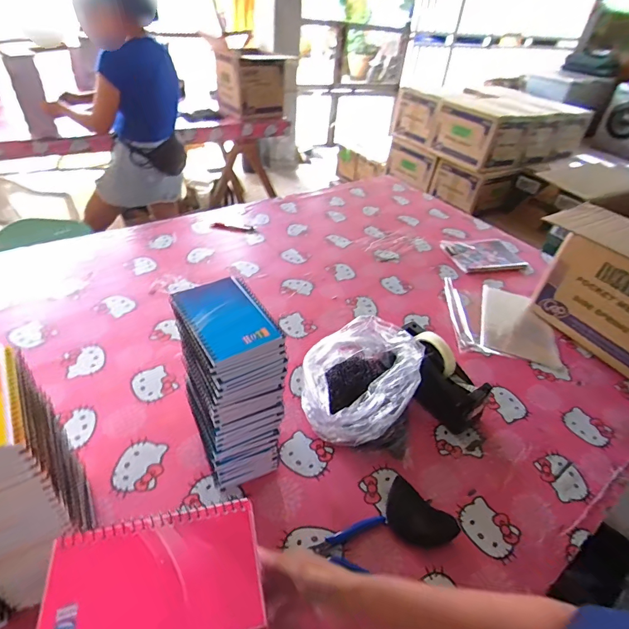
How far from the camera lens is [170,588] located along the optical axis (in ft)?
0.834

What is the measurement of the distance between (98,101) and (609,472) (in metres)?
1.857

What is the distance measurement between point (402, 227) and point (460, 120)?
1221 mm

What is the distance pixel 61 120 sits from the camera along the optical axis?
1.726 metres

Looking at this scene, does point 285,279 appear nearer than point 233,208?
Yes

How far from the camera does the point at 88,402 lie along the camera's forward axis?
0.674m

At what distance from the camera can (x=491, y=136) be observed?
6.609ft

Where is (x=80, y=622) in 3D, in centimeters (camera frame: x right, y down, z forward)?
(-14.2, 18.6, 23.4)

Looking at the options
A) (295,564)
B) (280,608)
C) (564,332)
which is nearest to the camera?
(295,564)

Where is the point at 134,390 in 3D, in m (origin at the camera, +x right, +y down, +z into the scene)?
(-0.329, 0.138, 0.705)

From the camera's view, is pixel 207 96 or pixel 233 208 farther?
pixel 207 96

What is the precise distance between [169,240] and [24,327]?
0.430 m

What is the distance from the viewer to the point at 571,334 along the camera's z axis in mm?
916

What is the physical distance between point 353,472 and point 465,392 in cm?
23.5

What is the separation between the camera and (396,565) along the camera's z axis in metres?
0.531

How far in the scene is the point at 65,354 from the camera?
744mm

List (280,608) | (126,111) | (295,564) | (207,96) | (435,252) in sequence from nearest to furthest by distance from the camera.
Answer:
(295,564)
(280,608)
(435,252)
(126,111)
(207,96)

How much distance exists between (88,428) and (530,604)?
64.2 centimetres

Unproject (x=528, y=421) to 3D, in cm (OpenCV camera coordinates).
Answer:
(40.2, 20.1, 72.9)

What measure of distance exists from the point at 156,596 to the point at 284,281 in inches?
31.32

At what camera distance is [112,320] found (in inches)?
32.72

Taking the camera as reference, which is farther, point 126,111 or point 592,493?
point 126,111

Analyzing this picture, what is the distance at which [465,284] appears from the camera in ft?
3.481
